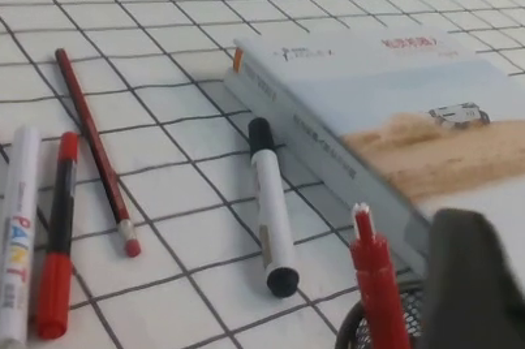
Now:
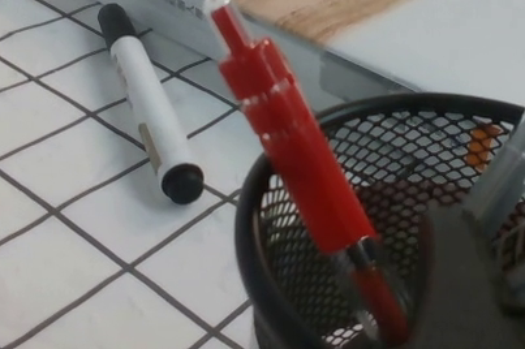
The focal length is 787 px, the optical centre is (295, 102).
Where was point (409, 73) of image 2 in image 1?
hidden
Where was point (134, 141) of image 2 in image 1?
[253, 235]
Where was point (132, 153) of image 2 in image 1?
[249, 244]
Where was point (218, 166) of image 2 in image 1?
[309, 273]
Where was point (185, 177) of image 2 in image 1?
[286, 278]
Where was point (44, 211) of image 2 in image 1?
[180, 271]
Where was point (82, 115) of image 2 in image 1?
[220, 202]
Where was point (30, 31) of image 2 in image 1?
[196, 121]
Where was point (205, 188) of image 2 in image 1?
[297, 290]
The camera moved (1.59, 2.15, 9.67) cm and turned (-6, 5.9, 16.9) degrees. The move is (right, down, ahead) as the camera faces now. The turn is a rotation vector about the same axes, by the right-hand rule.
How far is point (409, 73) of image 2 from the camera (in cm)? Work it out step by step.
In image 1: hidden, so can't triangulate
Depth ≈ 31.6 cm
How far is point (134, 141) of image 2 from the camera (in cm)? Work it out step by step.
In image 1: (253, 235)
Lens distortion: small
Corrected for the turn = (253, 235) rotated by (6, -5.9, -16.9) degrees = (202, 172)
Disparity in x = 202 - 134 = 68 px
Pixels from centre = 202 - 295 = -93 px
Depth = (focal length × move right - pixels from centre × move ahead) / disparity = (787 × 1.59 - (-93) × 9.67) / 68 = (1251.33 - (-899.31)) / 68 = 2150.64 / 68 = 31.6 cm
